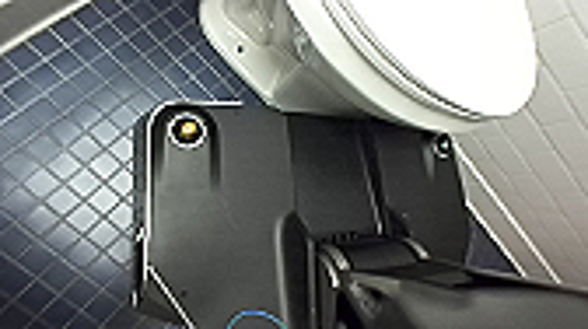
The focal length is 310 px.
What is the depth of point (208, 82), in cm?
79.3
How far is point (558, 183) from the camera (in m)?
0.842
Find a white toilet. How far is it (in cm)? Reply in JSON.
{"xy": [421, 64], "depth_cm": 44.2}
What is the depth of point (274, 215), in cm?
49.9
